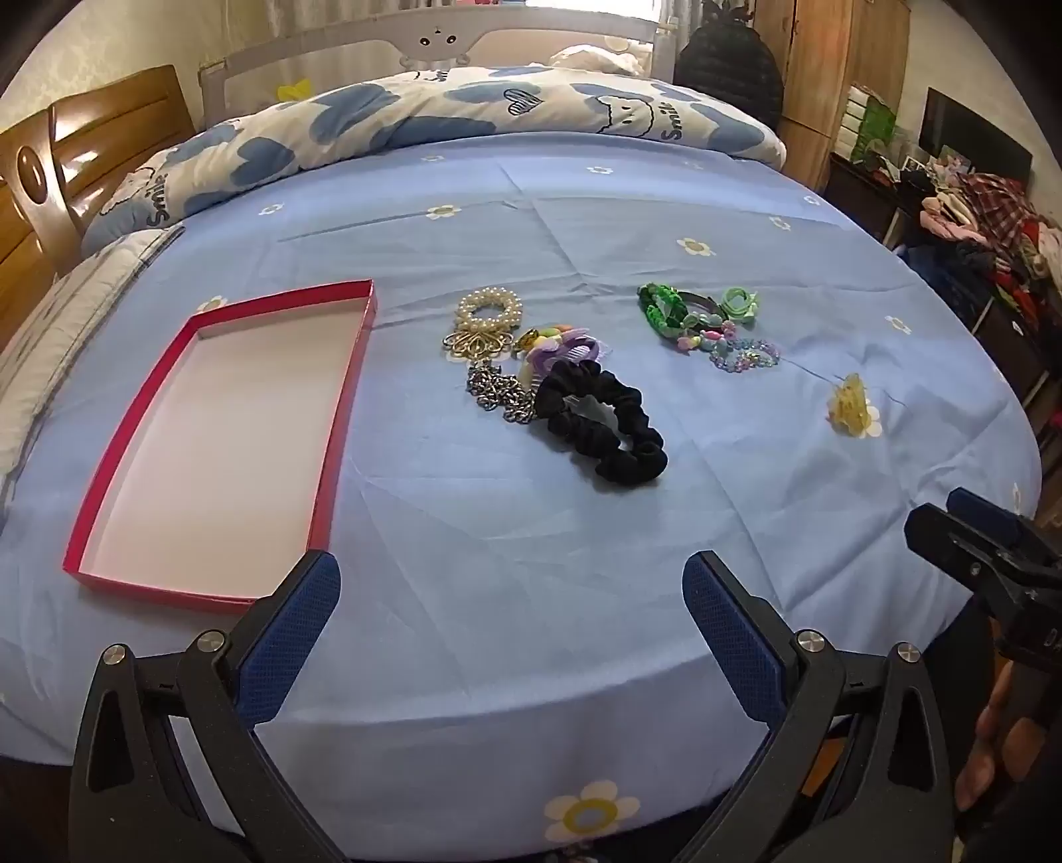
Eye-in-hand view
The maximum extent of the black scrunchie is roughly 8.9 centimetres.
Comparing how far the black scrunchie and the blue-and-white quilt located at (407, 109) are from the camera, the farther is the blue-and-white quilt.
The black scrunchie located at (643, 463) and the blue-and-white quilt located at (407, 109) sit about 91.0 centimetres from each other.
